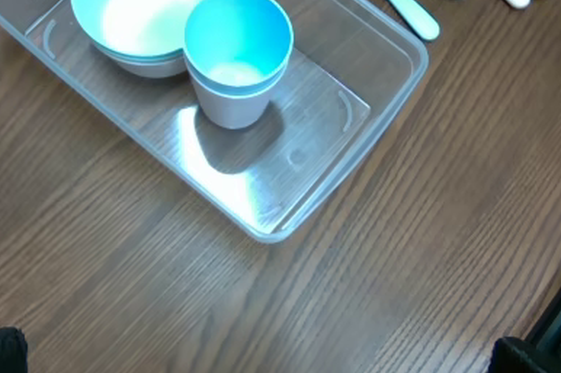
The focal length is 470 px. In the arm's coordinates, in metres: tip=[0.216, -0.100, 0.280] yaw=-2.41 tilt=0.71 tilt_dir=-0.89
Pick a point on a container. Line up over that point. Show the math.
Container: at (268, 169)
Where the gripper would land: (240, 318)
Gap right in the image ~ 0.021 m
Gap up in the image ~ 0.125 m
Image right, in the arm's axes = (cos(yaw), sin(yaw)) = (cos(-2.41), sin(-2.41)) = (-0.744, -0.668)
Image up, in the arm's axes = (-sin(yaw), cos(yaw)) = (0.668, -0.744)
Move = gap right * image right + gap up * image up = 0.021 * (-0.744, -0.668) + 0.125 * (0.668, -0.744) = (0.068, -0.107) m
New position = tip + move = (0.216, -0.100) + (0.068, -0.107) = (0.284, -0.207) m
Distance to move = sqrt(0.068**2 + (-0.107)**2) = 0.127 m
Already lined up (within 0.02 m)? 0.127 >= 0.02, so no
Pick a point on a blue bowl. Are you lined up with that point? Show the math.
Blue bowl: at (239, 29)
Where the gripper would land: (240, 318)
Gap right in the image ~ -0.007 m
Gap up in the image ~ 0.214 m
Image right, in the arm's axes = (cos(yaw), sin(yaw)) = (cos(-2.41), sin(-2.41)) = (-0.744, -0.668)
Image up, in the arm's axes = (-sin(yaw), cos(yaw)) = (0.668, -0.744)
Move = gap right * image right + gap up * image up = -0.007 * (-0.744, -0.668) + 0.214 * (0.668, -0.744) = (0.148, -0.155) m
New position = tip + move = (0.216, -0.100) + (0.148, -0.155) = (0.364, -0.255) m
Distance to move = sqrt(0.148**2 + (-0.155)**2) = 0.214 m
Lined up (within 0.02 m)? 0.214 >= 0.02, so no
